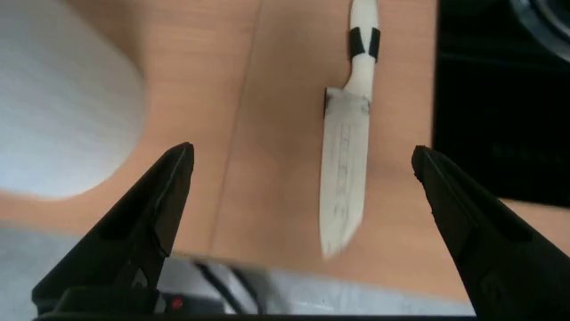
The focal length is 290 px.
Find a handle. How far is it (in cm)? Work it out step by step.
Location: (365, 31)
Opposite edges: (349, 48), (377, 50)
Apparent size = sqrt((377 - 349)^2 + (50 - 48)^2) = 28 px
Actual size ≈ 3.2 cm
Depth = focal length * actual size / apparent size = 290 * 3.2 / 28 = 33.1 cm
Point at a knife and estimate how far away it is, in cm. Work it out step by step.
Location: (347, 102)
Opposite edges: (324, 126), (368, 130)
Apparent size = sqrt((368 - 324)^2 + (130 - 126)^2) = 44 px
Actual size ≈ 4.5 cm
Depth = focal length * actual size / apparent size = 290 * 4.5 / 44 = 29.7 cm
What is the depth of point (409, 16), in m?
0.353
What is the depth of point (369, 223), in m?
0.294
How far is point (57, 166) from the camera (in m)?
0.236
